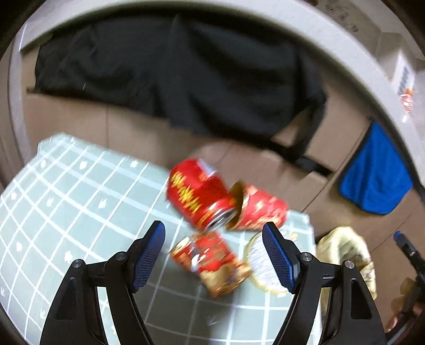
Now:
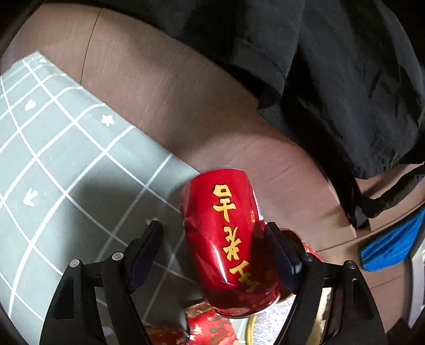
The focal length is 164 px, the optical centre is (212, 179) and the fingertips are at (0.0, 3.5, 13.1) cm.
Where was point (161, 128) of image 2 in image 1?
[162, 158]
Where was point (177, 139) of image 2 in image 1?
[172, 161]
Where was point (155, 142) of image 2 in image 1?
[161, 166]
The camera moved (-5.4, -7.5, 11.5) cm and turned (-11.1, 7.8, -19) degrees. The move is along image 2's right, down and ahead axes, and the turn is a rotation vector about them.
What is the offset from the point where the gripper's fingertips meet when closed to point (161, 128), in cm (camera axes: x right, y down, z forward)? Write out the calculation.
Match in image 1: (162, 158)
Lens distortion: small
With the camera's turn undone = (162, 158) rotated by (11.1, -7.8, 19) degrees = (150, 102)
Shift in y = 102 - 128 = -26 px
Pixels from centre = 102 - 179 = -77 px
Depth = (focal length * move down - pixels from centre * move ahead) / shift = (164 * (-7.5) - (-77) * 11.5) / (-26) = (-1230 - (-885.5)) / (-26) = -344.5 / (-26) = 13.2 cm
Right of the camera ≈ -4.4 cm
Down from the camera ≈ -4.4 cm
From the fingertips = (right, down, depth) - fingertips = (-4.4, -4.4, 13.2) - (0.0, 3.5, 13.1) = (-4.4, -7.9, 0.1) cm
If I closed now, would that point be between the fingertips? no
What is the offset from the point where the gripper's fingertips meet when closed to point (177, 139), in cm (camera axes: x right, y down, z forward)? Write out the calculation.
Match in image 1: (172, 161)
Lens distortion: small
With the camera's turn undone = (172, 161) rotated by (11.1, -7.8, 19) degrees = (160, 109)
Shift in y = 109 - 139 = -30 px
Pixels from centre = 109 - 179 = -70 px
Depth = (focal length * move down - pixels from centre * move ahead) / shift = (164 * (-7.5) - (-70) * 11.5) / (-30) = (-1230 - (-805)) / (-30) = -425 / (-30) = 14.2 cm
Right of the camera ≈ -3.2 cm
Down from the camera ≈ -3.6 cm
From the fingertips = (right, down, depth) - fingertips = (-3.2, -3.6, 14.2) - (0.0, 3.5, 13.1) = (-3.2, -7.1, 1.1) cm
If I closed now, would that point be between the fingertips? no
